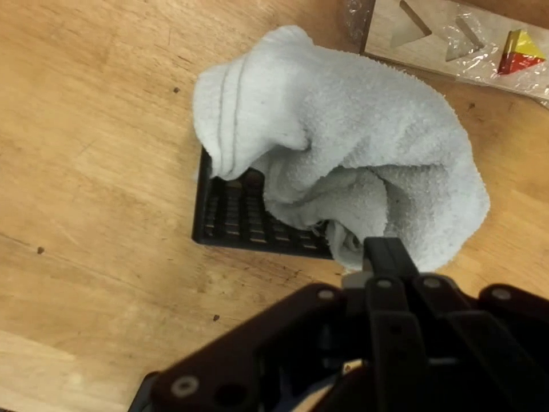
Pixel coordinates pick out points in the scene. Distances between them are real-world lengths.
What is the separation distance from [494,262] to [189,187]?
0.297 metres

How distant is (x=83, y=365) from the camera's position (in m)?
0.381

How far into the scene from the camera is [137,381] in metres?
0.390

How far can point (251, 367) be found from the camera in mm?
92

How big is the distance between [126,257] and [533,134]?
37.6 cm

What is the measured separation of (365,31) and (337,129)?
0.169m

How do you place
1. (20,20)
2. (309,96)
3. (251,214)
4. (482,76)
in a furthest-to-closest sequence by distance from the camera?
(482,76) → (20,20) → (251,214) → (309,96)

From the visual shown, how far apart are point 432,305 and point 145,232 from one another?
288mm

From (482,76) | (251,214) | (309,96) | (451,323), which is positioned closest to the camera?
(451,323)

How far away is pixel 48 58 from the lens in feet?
1.055

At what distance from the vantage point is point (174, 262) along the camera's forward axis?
36.7 centimetres

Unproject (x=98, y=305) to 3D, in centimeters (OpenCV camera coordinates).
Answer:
(-14.9, 8.4, 36.9)

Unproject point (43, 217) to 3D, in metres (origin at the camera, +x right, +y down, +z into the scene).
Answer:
(-0.181, 0.009, 0.348)

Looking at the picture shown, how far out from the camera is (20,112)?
32.9cm

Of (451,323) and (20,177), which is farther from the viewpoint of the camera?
(20,177)

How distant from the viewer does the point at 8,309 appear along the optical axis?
1.191ft

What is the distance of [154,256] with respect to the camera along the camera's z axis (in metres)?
0.363

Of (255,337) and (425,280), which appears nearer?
(255,337)

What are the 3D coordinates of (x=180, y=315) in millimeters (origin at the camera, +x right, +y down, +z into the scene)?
(-82, 97, 379)

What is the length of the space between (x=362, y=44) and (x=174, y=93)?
0.153 metres

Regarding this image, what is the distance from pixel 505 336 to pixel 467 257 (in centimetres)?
32.9

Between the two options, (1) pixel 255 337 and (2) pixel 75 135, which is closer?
(1) pixel 255 337

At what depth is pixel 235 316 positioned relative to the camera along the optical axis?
385 millimetres
